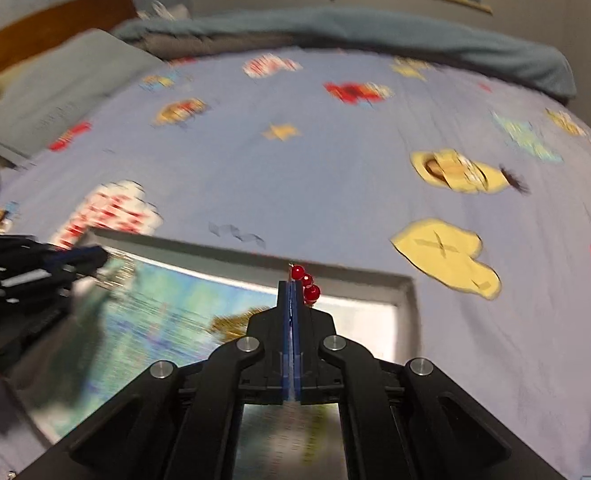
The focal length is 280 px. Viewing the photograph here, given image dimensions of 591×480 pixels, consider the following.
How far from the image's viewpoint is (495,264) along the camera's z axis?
7.53 inches

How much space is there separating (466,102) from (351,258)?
46.8cm

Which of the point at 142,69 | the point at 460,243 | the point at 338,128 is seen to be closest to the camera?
the point at 460,243

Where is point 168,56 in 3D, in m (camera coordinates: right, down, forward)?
(-0.490, -0.702, 0.801)

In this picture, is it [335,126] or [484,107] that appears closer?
[335,126]

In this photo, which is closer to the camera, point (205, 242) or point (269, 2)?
point (205, 242)

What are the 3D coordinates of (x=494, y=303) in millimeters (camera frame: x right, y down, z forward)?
(155, 52, 169)

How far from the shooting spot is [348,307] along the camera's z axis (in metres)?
0.180

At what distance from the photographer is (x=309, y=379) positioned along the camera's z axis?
71 millimetres

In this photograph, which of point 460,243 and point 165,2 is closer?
point 460,243

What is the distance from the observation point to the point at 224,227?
249 millimetres

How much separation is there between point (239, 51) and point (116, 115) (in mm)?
488

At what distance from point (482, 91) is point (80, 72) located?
118.8 centimetres

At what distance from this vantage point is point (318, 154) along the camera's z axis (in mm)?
321

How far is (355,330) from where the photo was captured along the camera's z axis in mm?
170

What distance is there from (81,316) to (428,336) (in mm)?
286

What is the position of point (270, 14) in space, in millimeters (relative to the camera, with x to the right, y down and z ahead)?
(-80, -779, 710)

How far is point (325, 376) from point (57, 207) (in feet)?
1.435

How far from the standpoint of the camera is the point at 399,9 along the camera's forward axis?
1267 millimetres

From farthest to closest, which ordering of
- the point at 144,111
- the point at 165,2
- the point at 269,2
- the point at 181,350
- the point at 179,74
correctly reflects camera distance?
the point at 269,2 > the point at 165,2 > the point at 179,74 > the point at 144,111 > the point at 181,350

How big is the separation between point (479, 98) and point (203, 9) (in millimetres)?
2169

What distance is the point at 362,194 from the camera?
266 mm

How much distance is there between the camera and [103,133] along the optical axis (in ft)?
1.438
